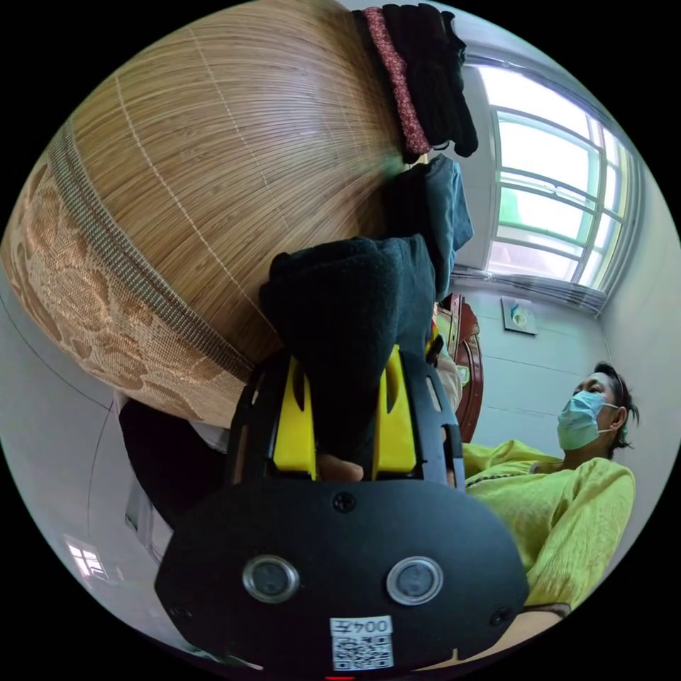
Would you say the spot at pixel (267, 247) sits under 7.3 centimetres away from the camera? Reply YES or NO.
Answer: NO
Would you say the spot at pixel (488, 360) sits under 320 centimetres away from the camera? Reply YES or NO.
Answer: YES
Would you say the spot at pixel (486, 318) sits under 600 centimetres away from the camera? Reply YES or NO.
Answer: YES
